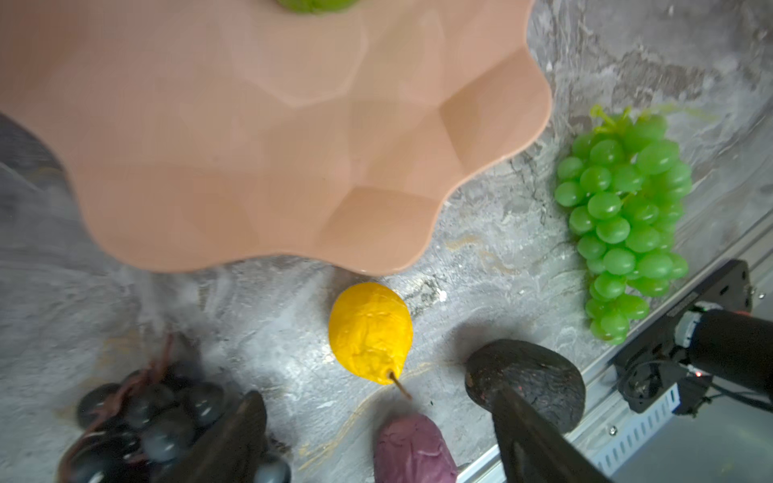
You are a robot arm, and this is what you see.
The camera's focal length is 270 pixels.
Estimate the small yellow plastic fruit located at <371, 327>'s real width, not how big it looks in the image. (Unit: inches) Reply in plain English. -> The true width of the small yellow plastic fruit located at <371, 327> is 1.9 inches.
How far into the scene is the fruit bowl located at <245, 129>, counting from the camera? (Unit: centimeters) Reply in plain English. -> The distance between the lens and the fruit bowl located at <245, 129> is 14.4 centimeters.
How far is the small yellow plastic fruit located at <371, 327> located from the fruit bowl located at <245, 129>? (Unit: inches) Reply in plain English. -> From the small yellow plastic fruit located at <371, 327> to the fruit bowl located at <245, 129> it is 4.7 inches.
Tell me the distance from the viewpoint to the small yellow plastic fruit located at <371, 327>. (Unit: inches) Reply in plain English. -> The depth of the small yellow plastic fruit located at <371, 327> is 5.7 inches.
